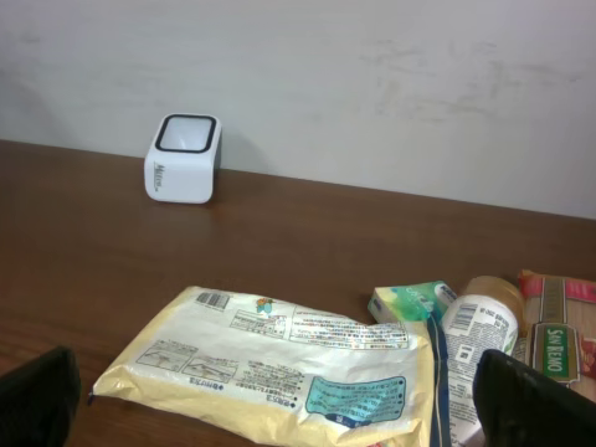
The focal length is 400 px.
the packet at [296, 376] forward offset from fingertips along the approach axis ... 5 in
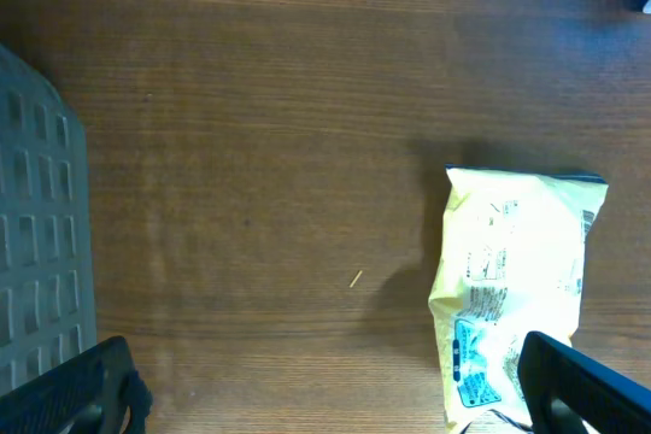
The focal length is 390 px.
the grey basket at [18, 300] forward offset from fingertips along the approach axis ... 4 in
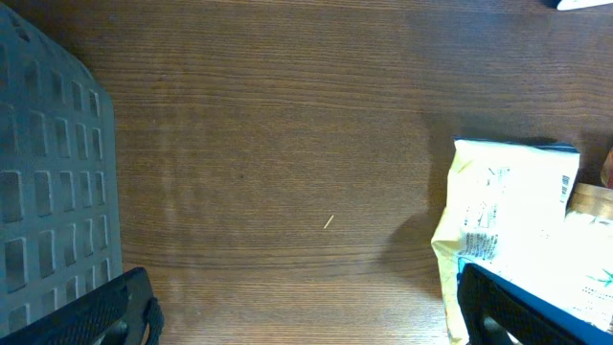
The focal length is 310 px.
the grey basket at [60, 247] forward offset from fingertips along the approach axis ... 3 in
